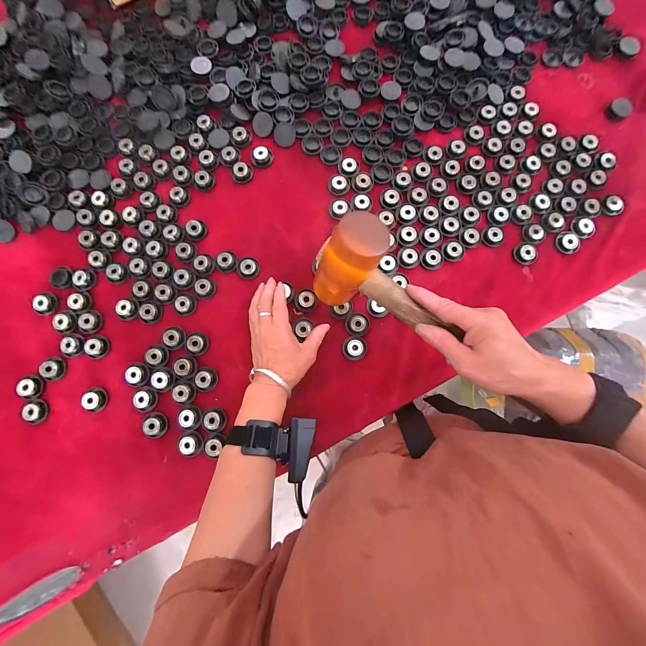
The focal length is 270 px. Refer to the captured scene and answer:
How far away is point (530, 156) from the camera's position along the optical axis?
419mm

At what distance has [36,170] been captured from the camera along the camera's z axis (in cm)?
41.1

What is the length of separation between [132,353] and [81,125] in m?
0.37

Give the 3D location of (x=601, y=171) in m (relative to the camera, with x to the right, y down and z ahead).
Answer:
(0.427, -0.232, 0.416)

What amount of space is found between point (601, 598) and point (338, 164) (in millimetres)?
487

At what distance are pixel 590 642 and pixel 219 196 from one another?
0.53m

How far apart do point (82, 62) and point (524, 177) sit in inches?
28.16

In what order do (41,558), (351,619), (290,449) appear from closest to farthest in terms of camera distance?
(351,619)
(290,449)
(41,558)

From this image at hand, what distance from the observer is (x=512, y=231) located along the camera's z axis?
1.326 feet

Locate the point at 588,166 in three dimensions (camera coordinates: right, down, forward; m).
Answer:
(0.407, -0.239, 0.416)

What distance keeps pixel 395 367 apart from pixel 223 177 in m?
0.39

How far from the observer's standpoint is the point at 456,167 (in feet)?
1.36

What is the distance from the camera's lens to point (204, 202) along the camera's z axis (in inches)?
16.39

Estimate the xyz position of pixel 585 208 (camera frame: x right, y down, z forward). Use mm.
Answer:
(393, -172, 407)

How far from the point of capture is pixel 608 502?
15.5 centimetres

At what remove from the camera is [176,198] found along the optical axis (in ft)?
1.35

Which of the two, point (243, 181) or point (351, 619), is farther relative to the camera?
point (243, 181)

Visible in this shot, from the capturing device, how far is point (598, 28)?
442mm

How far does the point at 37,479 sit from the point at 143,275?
322mm

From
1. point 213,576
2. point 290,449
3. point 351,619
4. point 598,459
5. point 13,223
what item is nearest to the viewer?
point 351,619

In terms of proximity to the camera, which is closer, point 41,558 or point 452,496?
point 452,496

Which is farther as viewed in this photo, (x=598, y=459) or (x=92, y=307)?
(x=92, y=307)

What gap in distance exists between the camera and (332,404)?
376 mm
